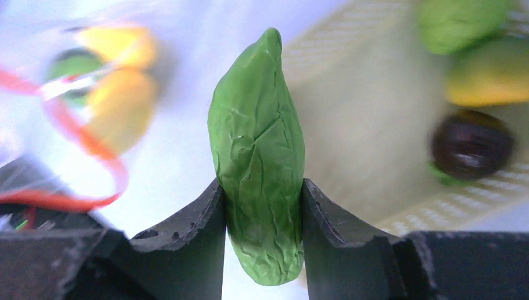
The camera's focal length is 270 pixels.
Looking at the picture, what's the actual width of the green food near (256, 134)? 4.0 centimeters
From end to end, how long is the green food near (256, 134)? 10.9 centimeters
